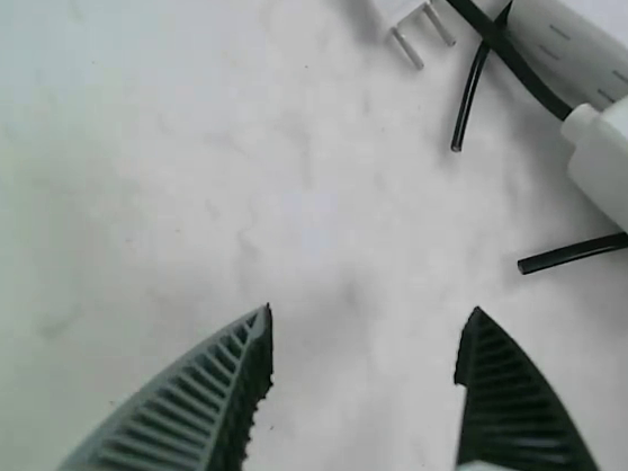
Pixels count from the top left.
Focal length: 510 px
Estimate how far from the lens the point at (451, 233) is. [millimetres] -> 153 mm
The point at (47, 249) is how far from the camera? [millimetres] -> 170 mm
How much distance separates the camera from the point at (430, 285)? [millimetres] -> 152 mm
